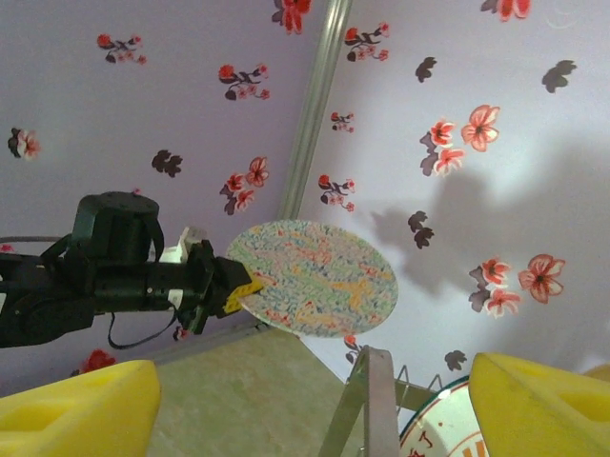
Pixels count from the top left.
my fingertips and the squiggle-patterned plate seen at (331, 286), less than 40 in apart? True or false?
true
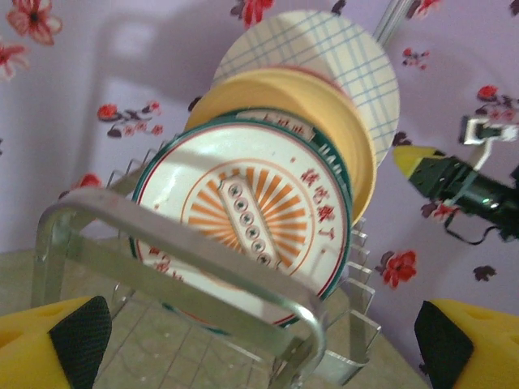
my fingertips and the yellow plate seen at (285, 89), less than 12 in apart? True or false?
true
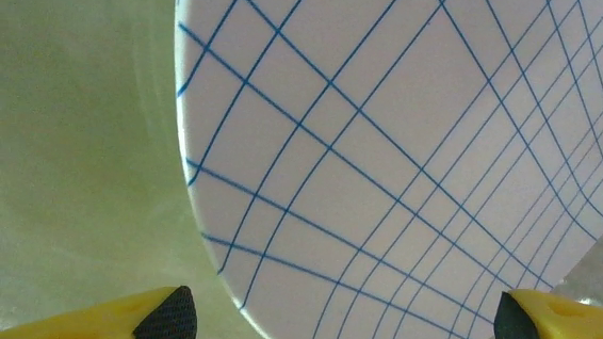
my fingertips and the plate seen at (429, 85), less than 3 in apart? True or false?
true
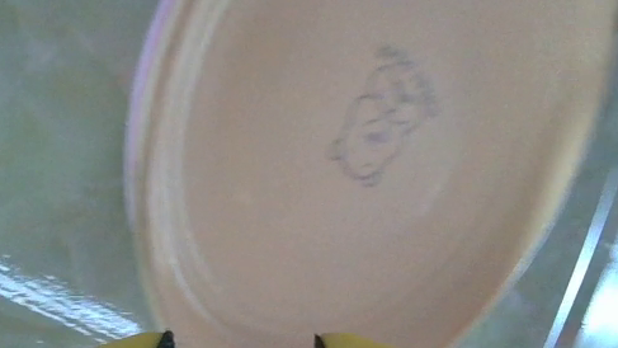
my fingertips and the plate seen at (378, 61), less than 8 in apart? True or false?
true
